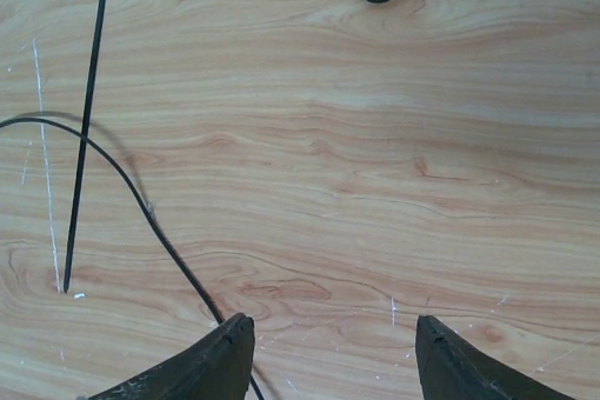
Do you know how far the fingertips are from the white scratch @ column 35, row 38? around 30 cm
